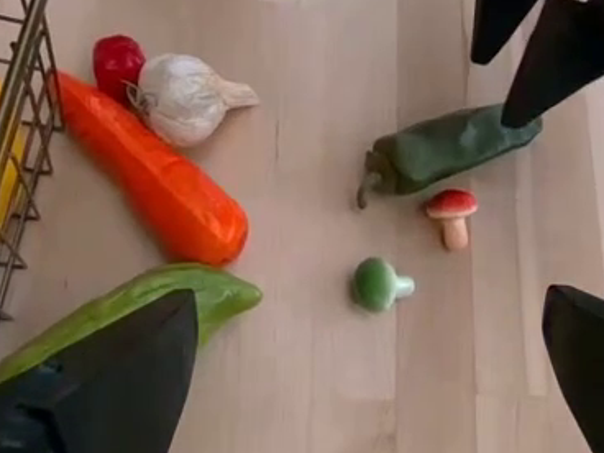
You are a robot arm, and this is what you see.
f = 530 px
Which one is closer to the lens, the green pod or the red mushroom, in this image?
green pod
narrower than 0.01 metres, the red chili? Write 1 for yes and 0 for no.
0
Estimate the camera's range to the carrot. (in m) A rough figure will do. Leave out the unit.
0.26
